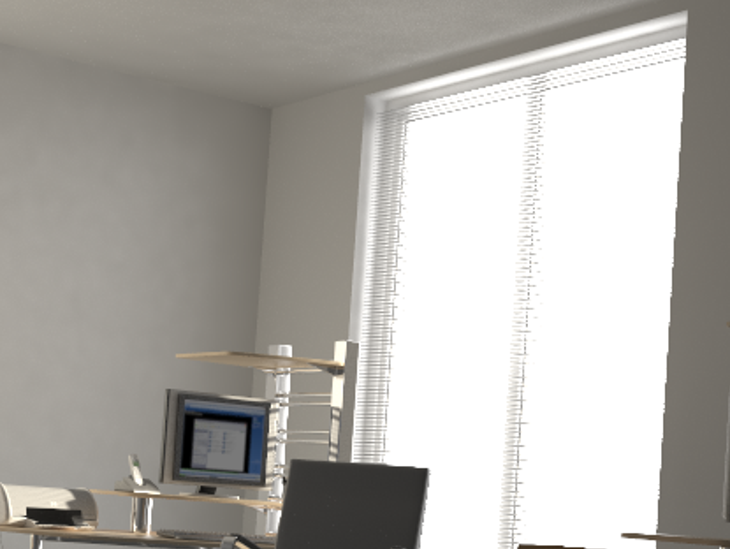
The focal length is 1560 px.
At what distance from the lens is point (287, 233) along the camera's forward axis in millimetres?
8268

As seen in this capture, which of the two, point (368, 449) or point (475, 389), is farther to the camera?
point (368, 449)

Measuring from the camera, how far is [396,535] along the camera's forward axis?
16.6 ft

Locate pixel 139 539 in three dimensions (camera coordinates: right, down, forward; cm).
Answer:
(-79, 93, 541)

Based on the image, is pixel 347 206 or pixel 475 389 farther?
pixel 347 206

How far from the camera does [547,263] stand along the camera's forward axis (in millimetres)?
7009

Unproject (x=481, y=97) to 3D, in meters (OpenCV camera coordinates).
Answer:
(0.53, -0.81, 7.36)

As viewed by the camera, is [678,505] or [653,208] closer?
[678,505]

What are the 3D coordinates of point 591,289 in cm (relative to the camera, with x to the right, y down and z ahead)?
(94, 7, 661)

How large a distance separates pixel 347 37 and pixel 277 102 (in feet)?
4.24

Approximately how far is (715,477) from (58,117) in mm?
3684

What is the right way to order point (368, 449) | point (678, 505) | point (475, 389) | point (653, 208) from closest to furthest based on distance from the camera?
1. point (678, 505)
2. point (653, 208)
3. point (475, 389)
4. point (368, 449)

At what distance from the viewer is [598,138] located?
6.71 metres

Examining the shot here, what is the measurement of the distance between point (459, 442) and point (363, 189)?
1413 millimetres

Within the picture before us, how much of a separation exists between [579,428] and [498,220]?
3.92 feet

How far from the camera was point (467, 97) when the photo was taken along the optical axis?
7.45 meters

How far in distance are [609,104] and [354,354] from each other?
1.52 meters

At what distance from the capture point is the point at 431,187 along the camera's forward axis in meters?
7.54

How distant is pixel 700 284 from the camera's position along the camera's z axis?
6097 mm

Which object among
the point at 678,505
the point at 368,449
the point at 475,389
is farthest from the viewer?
the point at 368,449

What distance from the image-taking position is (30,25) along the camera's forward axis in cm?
723

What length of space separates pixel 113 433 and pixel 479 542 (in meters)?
2.00

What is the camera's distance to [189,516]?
26.3ft
